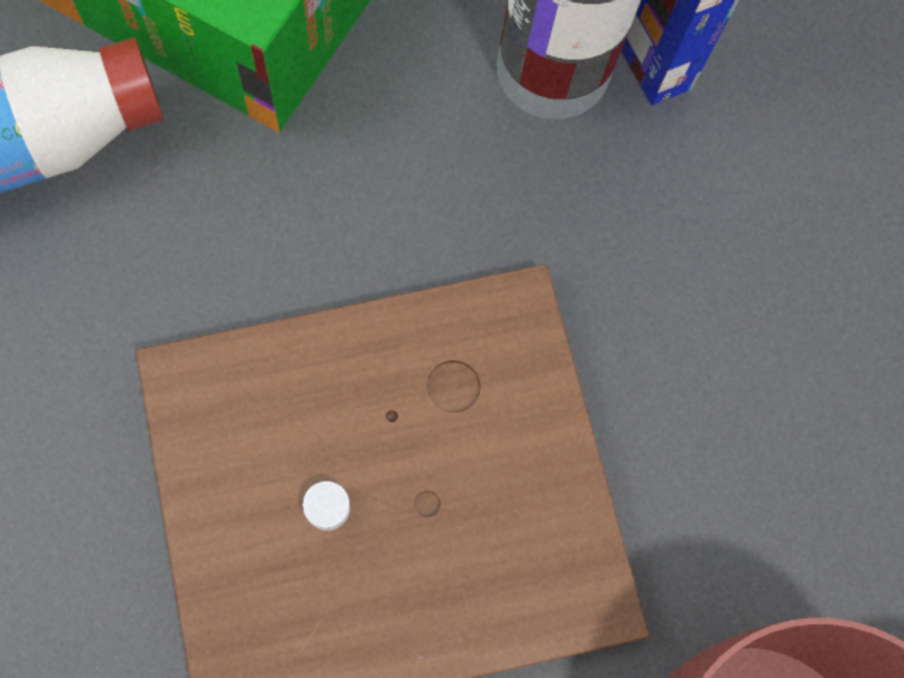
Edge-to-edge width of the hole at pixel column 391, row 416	0.004m
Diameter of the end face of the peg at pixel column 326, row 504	0.014m
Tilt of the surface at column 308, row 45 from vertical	0°
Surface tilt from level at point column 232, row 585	0°
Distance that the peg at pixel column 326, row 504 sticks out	0.009m
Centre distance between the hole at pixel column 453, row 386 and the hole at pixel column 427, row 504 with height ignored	0.040m
